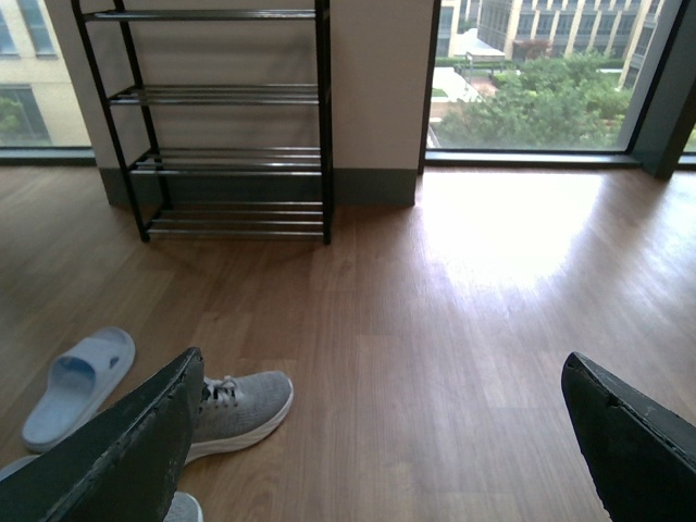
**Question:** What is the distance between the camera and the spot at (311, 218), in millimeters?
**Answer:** Approx. 1203 mm.

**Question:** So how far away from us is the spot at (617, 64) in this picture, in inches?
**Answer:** Approx. 55 in.

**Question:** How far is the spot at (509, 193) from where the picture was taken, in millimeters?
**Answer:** Approx. 1352 mm.

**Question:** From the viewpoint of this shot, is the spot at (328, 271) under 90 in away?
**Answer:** Yes.

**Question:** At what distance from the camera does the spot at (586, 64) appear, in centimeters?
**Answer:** Approx. 142 cm.

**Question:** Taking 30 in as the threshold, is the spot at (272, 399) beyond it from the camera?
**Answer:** No.

